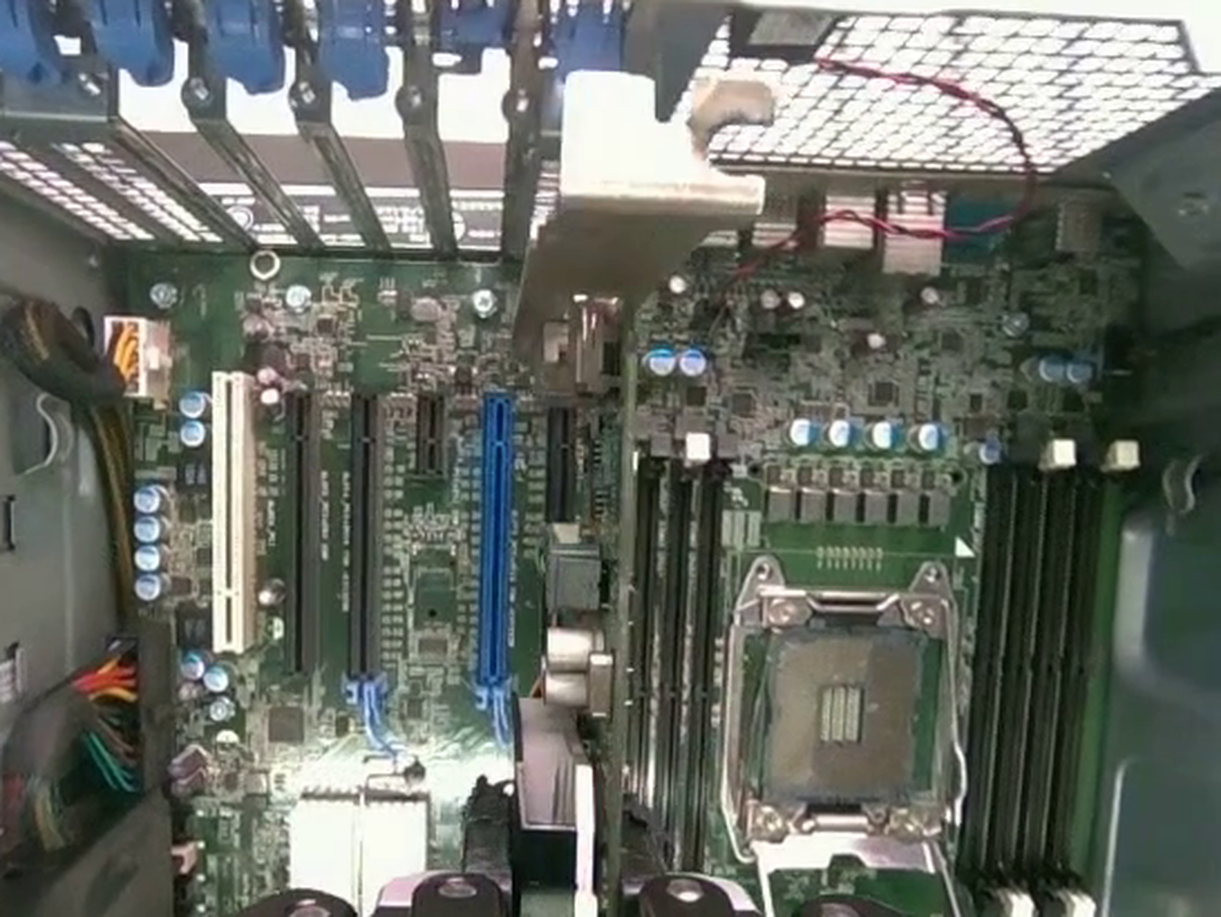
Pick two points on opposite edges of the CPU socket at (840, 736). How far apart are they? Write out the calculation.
Real size: about 8.0 cm
Edges: (840, 589), (840, 833)
Size in the image = 833 - 589 = 244 px
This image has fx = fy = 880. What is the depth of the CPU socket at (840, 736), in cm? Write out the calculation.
Distance = focal length * real size / size in the image = 880 * 8.0 / 244 = 28.9 cm
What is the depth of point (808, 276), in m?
0.277
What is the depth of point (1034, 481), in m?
0.281
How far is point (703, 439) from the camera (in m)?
0.263
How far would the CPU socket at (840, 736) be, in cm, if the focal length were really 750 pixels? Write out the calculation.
Distance = focal length * real size / size in the image = 750 * 8.0 / 244 = 24.6 cm
